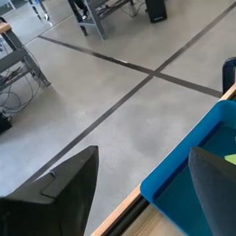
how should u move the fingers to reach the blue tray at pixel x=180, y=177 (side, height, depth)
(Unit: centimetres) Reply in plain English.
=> It's 8.9 cm to the right, 19.1 cm down and 25.5 cm forward.
